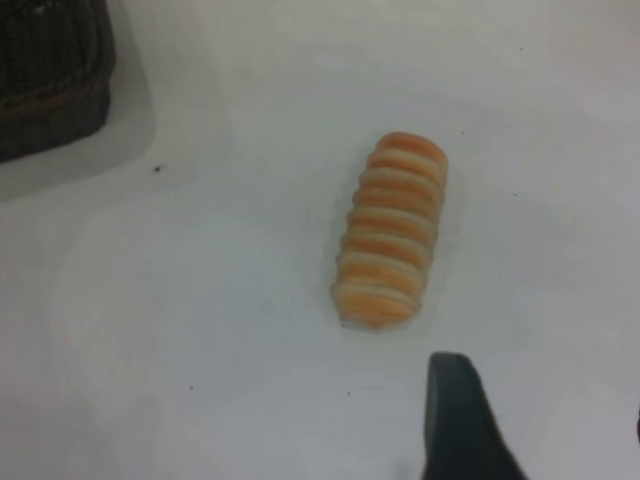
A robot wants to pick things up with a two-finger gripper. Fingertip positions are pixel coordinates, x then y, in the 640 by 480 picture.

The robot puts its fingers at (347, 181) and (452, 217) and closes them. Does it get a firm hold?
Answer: Yes

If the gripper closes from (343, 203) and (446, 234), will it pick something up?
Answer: Yes

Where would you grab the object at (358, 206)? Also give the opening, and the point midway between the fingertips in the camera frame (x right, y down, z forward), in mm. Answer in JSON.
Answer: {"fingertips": [[333, 220], [448, 247]], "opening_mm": 85, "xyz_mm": [54, -8, 436]}

